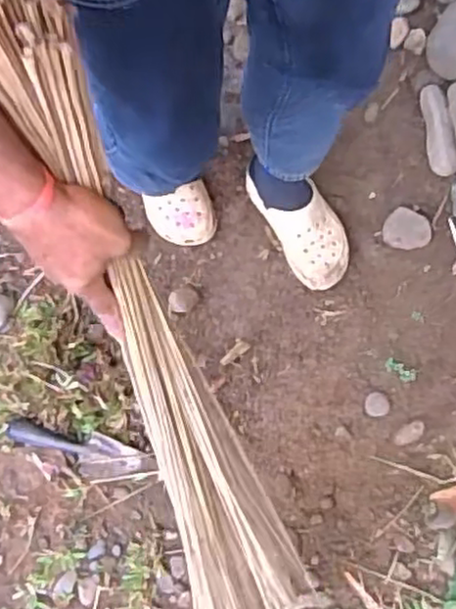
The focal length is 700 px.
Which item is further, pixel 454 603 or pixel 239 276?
pixel 239 276

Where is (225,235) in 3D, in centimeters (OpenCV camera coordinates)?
(-0.4, -11.3, 115.8)

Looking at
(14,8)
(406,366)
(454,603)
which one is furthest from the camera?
(406,366)

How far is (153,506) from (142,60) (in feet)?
2.225

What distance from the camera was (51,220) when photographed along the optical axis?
0.478 metres

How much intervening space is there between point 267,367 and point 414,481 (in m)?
0.277

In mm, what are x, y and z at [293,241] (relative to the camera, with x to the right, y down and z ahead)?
(102, -98, 1097)

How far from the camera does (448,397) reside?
1.045 meters

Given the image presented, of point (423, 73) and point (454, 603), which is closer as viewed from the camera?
point (454, 603)

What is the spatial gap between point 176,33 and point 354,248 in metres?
0.591

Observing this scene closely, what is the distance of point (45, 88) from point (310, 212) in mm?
674

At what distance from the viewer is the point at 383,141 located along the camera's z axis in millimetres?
1156

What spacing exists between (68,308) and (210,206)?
0.285 meters

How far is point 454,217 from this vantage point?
3.603 ft

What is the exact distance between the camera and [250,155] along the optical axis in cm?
114.6

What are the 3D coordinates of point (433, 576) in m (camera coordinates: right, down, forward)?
(0.292, 0.384, 0.979)

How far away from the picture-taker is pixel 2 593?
3.390 feet

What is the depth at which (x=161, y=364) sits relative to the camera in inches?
23.99

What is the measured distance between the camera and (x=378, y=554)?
1000 millimetres

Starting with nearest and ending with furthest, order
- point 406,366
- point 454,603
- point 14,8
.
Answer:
1. point 14,8
2. point 454,603
3. point 406,366

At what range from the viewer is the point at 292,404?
1.082m

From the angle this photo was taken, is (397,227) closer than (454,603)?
No

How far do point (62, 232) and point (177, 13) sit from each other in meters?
0.243
